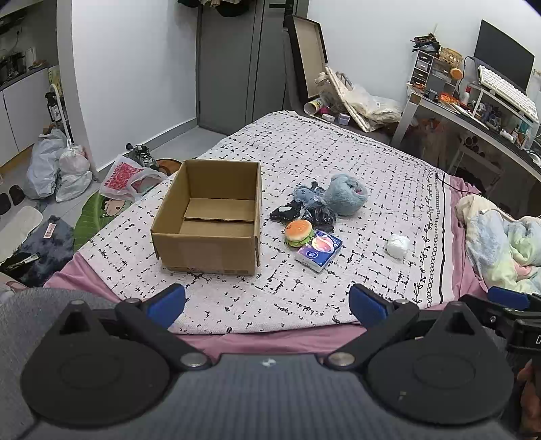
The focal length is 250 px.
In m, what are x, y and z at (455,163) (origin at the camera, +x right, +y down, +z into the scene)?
(0.878, -0.290, 0.911)

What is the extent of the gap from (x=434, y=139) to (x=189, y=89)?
5.188 ft

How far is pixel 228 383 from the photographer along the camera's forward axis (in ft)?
0.166

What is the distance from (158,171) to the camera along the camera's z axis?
1.186 metres

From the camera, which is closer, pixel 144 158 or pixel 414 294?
pixel 414 294

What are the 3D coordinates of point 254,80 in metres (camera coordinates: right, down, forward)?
(-0.088, -0.908, 1.380)

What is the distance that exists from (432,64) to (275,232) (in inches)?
41.01

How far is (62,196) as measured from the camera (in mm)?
1053

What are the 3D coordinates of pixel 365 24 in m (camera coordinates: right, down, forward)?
(0.481, -0.998, 0.880)

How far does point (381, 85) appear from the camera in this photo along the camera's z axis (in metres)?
1.039

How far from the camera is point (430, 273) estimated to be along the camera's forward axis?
417 mm

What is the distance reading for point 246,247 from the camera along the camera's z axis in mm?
337

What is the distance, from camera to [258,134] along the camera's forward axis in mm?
740

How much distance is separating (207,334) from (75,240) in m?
0.993

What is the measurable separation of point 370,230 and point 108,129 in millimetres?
1396

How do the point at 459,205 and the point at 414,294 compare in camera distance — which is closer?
the point at 414,294

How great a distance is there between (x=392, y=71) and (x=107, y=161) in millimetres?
1630

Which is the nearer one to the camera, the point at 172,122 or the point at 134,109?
the point at 134,109

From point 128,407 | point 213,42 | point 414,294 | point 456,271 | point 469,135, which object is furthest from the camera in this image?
point 213,42

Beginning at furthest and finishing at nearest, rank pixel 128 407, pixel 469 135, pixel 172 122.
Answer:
pixel 172 122
pixel 469 135
pixel 128 407

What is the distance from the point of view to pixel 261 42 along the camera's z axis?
1196mm

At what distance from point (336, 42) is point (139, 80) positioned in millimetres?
1120

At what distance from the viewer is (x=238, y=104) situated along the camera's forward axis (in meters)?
1.542
